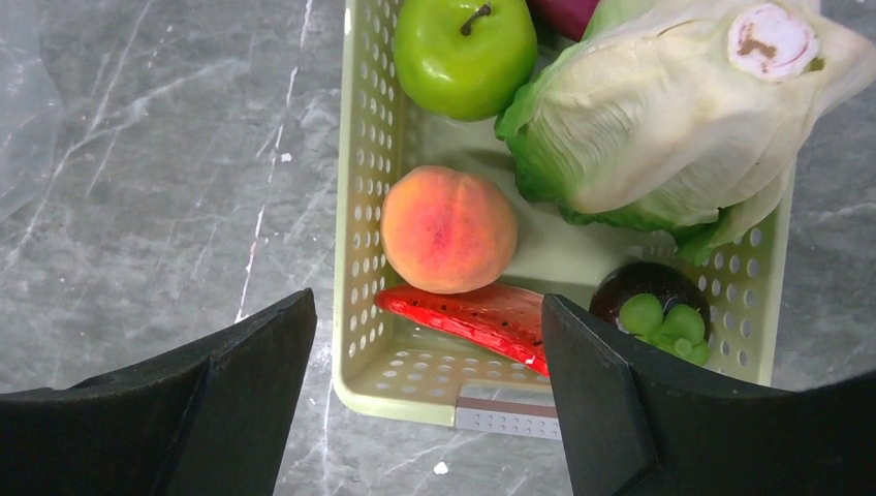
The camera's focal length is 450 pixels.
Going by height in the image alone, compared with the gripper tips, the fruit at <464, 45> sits higher.
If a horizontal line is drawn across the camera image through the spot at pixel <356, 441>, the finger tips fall above it.
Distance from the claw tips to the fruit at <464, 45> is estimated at 14.1 cm.
